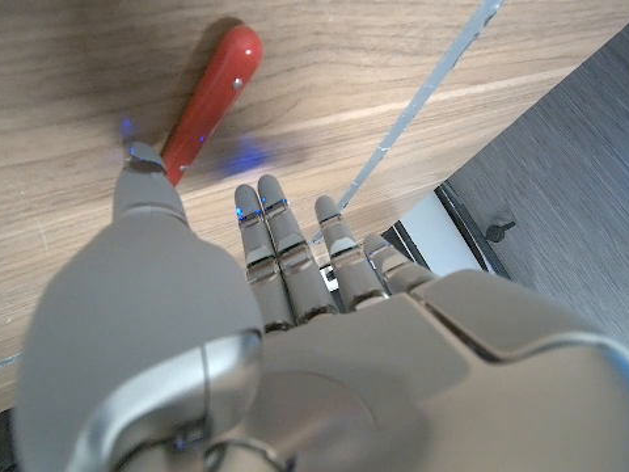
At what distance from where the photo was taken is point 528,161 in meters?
1.428

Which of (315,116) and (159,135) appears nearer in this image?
(159,135)

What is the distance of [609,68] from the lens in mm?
1177

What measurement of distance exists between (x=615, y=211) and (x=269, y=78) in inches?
63.10

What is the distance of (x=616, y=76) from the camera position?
1.168 metres

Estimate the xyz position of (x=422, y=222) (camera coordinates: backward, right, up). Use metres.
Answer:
(-1.689, 0.582, 0.067)

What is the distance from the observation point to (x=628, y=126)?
1.176 metres

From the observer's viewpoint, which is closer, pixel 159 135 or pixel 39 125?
pixel 39 125

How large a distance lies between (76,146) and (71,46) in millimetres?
41

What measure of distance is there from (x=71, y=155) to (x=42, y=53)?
0.043 metres

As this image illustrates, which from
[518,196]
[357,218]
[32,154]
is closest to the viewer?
[32,154]

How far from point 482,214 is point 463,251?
0.658 feet

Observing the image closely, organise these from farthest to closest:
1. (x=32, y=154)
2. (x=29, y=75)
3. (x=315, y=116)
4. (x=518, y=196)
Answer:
(x=518, y=196) → (x=315, y=116) → (x=32, y=154) → (x=29, y=75)

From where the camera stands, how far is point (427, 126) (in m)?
0.276

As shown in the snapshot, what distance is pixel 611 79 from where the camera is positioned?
117.8 centimetres

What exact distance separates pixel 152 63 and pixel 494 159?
1720 millimetres

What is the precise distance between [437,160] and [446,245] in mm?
1426

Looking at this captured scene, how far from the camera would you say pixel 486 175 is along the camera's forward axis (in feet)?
5.171

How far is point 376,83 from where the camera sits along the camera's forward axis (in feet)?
0.599

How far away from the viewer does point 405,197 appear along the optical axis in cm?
46.0

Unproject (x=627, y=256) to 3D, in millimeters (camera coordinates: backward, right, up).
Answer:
(-1263, 1178, -74)

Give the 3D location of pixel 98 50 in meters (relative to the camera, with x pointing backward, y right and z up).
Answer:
(-0.089, -0.071, 0.056)

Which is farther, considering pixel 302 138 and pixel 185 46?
pixel 302 138
